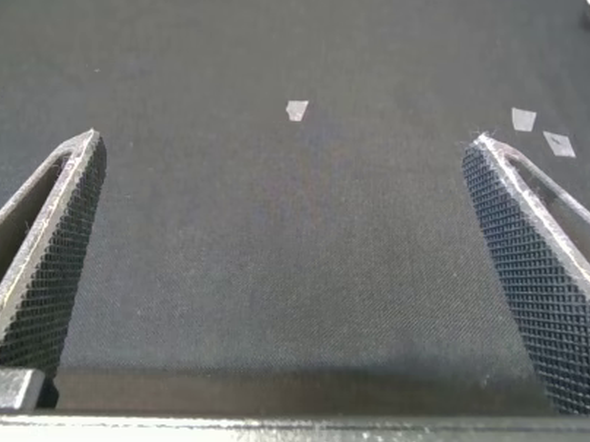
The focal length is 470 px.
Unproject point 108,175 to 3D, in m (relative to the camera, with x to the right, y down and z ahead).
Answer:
(-0.152, -0.037, 0.370)

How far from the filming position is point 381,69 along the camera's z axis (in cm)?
48.8

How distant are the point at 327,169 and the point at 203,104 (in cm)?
13.4

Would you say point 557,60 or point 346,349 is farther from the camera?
point 557,60

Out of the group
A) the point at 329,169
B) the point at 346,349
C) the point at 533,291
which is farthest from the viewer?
the point at 329,169

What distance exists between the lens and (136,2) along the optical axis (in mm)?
521

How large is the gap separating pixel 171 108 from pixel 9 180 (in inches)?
6.00

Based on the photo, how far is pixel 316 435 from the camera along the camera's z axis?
0.056 meters

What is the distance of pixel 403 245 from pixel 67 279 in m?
0.290

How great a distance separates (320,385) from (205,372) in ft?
0.232

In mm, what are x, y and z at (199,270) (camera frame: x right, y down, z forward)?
(-68, 35, 329)

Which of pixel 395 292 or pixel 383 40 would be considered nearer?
pixel 395 292

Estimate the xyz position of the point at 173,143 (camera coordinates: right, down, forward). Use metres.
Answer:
(-0.106, -0.067, 0.398)

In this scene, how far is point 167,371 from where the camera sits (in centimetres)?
28.6

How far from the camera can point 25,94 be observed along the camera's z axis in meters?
0.418

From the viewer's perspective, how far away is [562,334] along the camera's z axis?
0.096 m

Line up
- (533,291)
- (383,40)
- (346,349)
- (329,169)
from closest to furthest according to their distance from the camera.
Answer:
(533,291) < (346,349) < (329,169) < (383,40)

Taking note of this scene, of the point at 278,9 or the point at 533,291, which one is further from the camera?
the point at 278,9

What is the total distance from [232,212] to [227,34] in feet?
0.788

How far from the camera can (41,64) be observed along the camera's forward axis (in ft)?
1.458

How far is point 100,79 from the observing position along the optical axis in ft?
1.438

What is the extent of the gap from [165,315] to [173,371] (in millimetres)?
37

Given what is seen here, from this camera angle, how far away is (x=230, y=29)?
1.655 feet
